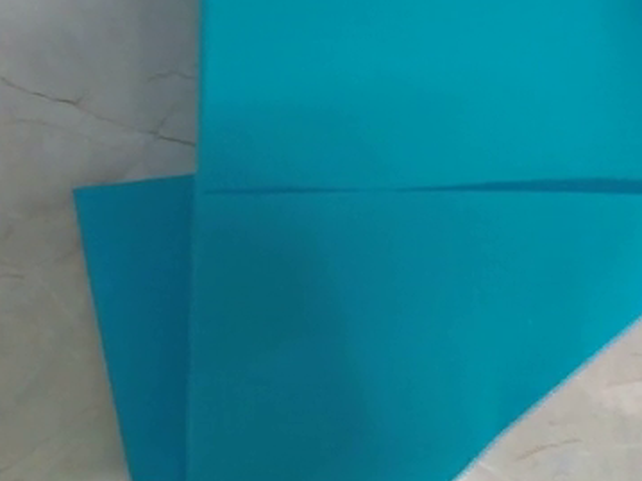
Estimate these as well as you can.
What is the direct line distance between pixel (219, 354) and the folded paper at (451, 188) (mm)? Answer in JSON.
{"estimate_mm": 49}
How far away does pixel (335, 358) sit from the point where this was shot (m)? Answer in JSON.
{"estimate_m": 0.121}
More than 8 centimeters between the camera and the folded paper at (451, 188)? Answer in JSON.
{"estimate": true}
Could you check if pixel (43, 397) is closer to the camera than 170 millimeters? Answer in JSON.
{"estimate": true}
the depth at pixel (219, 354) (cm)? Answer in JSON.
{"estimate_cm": 11.6}
